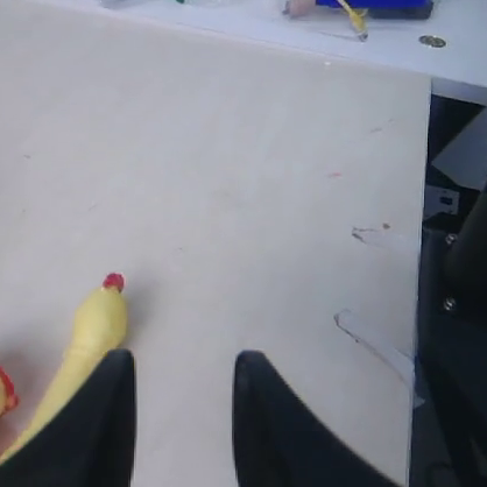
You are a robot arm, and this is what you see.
To bring the tool in line with the whole long-necked chicken at pixel [96, 327], nudge it left.
The distance between the lens and the whole long-necked chicken at pixel [96, 327] is 377 millimeters.
